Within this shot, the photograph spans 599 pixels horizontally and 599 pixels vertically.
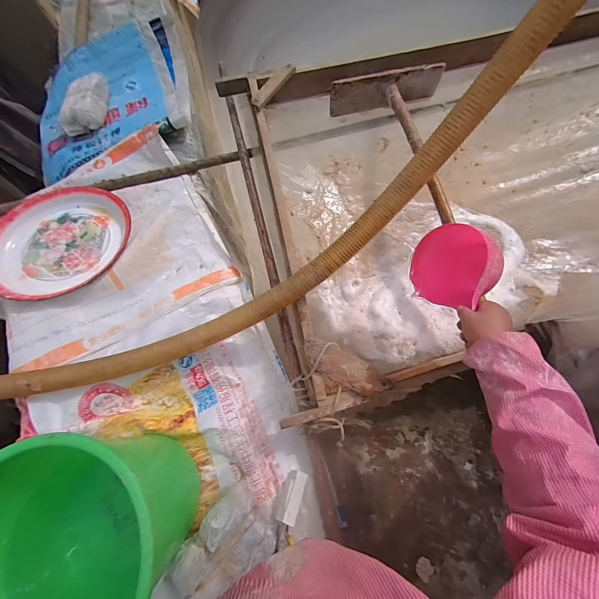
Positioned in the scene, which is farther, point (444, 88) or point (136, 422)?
point (444, 88)

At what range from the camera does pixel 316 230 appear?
2.617 feet

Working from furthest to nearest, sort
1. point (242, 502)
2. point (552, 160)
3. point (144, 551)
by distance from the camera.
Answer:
point (552, 160) > point (242, 502) > point (144, 551)

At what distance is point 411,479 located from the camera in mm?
581

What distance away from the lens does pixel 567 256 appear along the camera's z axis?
820mm

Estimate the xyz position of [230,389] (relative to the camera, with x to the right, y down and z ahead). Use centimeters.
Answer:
(-16.3, 21.2, 65.4)

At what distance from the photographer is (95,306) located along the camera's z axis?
71.3 centimetres

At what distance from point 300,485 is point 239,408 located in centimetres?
20.3

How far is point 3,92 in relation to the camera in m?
1.165

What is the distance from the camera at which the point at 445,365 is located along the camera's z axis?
0.594 m

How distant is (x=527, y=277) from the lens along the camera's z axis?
78.0 cm

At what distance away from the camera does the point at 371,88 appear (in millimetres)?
848

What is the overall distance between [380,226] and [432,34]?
2.145m

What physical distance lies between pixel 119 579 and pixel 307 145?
109.7 centimetres

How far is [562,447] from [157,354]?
658 millimetres

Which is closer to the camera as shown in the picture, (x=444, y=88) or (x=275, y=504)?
(x=275, y=504)

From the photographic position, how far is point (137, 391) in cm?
65.3

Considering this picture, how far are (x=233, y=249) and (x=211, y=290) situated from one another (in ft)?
1.183

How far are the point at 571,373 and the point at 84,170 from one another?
4.301 ft

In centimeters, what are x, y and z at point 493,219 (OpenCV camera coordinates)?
(61.0, -25.0, 87.3)

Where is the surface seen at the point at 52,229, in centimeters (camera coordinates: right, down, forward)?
(-71.5, -20.1, 80.3)

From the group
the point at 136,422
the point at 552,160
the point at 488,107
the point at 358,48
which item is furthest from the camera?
the point at 358,48
